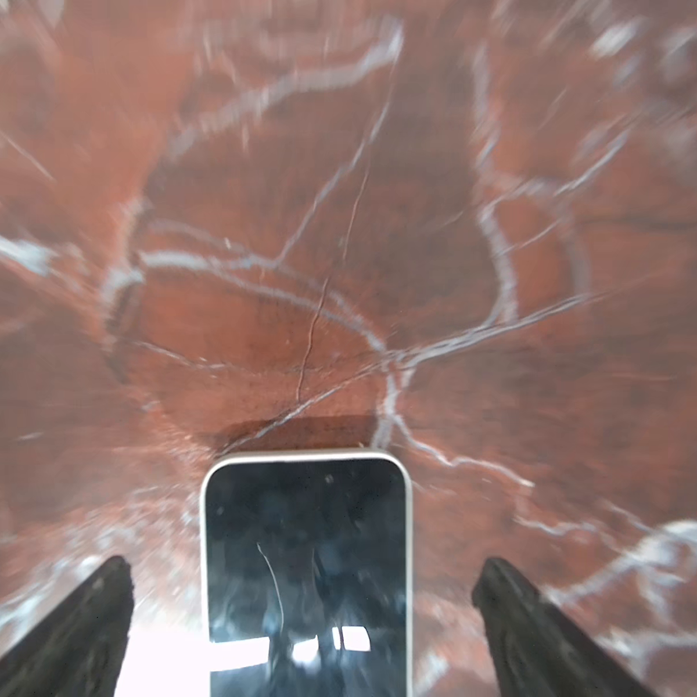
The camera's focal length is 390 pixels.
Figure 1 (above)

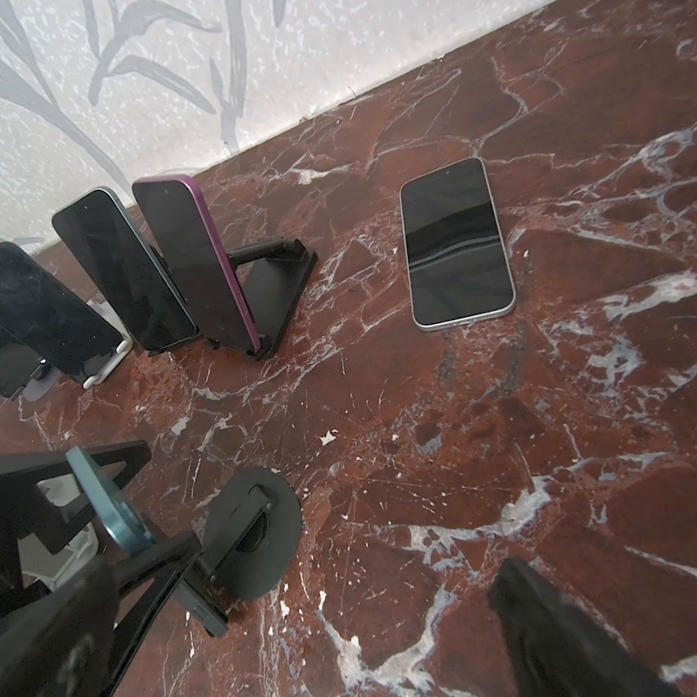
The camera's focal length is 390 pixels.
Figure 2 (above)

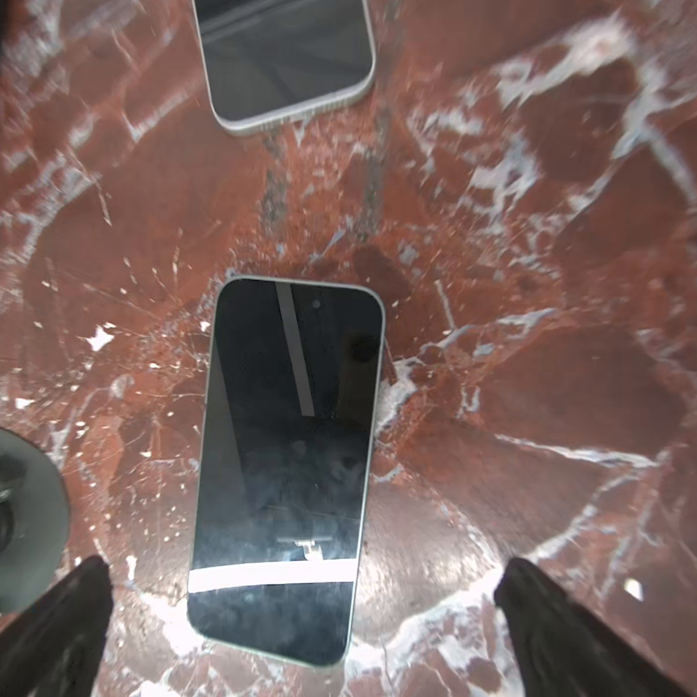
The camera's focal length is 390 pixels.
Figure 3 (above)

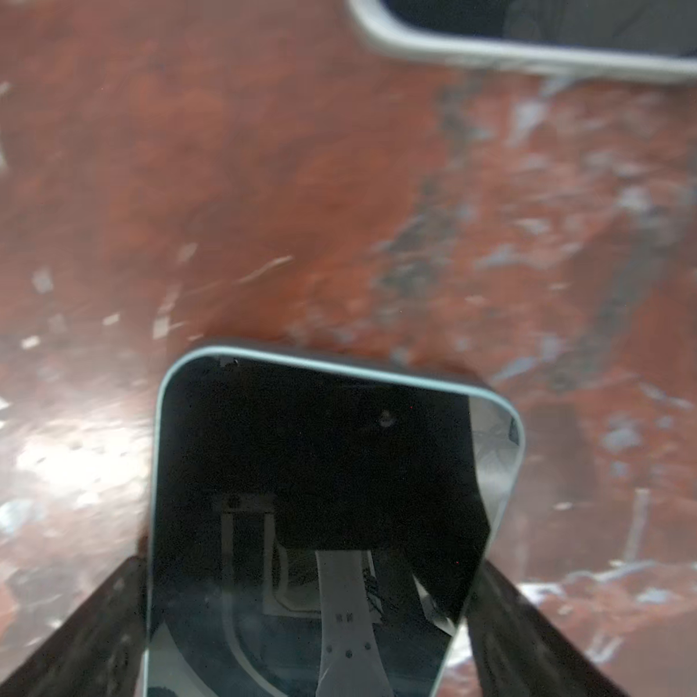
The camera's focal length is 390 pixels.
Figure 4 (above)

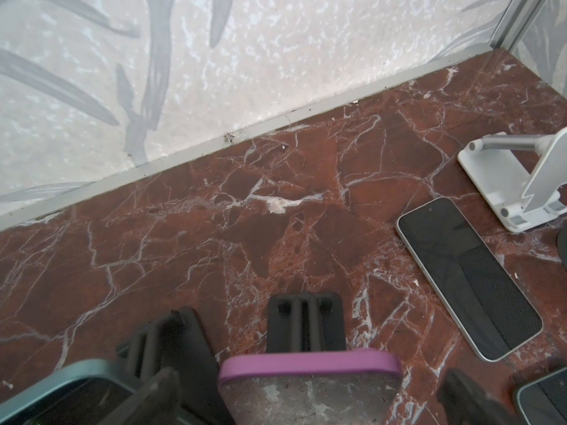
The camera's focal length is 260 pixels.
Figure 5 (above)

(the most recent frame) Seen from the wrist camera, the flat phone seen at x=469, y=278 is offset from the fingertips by 0.162 metres right.
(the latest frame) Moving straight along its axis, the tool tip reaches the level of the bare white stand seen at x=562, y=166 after 0.180 metres.
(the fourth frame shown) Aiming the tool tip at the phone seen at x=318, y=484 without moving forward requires 0.005 metres right and 0.025 metres up.
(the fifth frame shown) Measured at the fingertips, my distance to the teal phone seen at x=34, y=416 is 0.099 metres.
